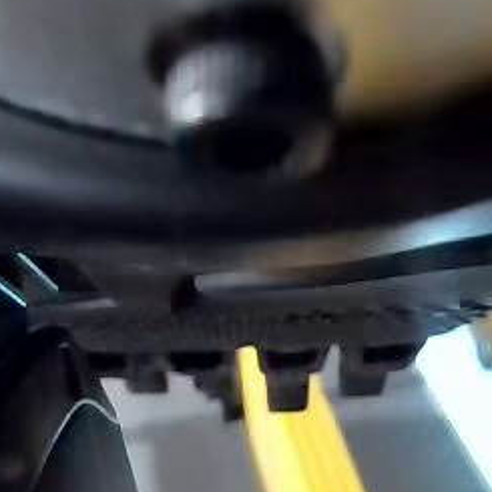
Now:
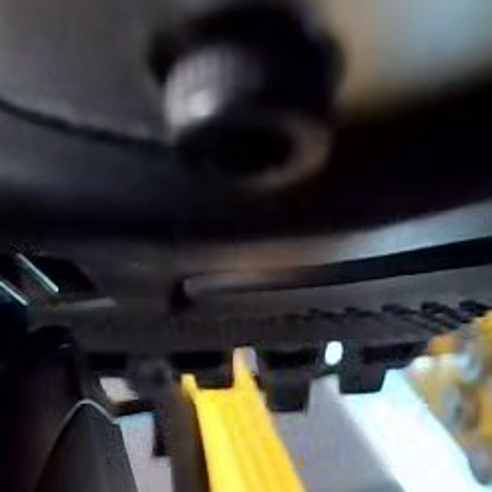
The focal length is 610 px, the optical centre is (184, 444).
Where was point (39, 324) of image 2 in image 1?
on the gripper
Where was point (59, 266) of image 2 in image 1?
on the gripper
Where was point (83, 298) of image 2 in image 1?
on the gripper
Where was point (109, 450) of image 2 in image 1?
on the gripper
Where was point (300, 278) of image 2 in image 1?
on the gripper
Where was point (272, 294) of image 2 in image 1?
on the gripper
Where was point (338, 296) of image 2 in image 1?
on the gripper
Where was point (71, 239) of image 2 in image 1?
on the gripper
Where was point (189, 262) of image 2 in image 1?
on the gripper
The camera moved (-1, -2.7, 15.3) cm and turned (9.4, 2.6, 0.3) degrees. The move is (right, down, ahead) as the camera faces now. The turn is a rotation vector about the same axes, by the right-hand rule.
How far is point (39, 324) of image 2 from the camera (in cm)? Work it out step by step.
Same point in image 1: it moves with the camera, so can't triangulate
Depth ~ 7.6 cm
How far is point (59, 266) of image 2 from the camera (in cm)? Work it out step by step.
Same point in image 1: it moves with the camera, so can't triangulate
Depth ~ 6.7 cm
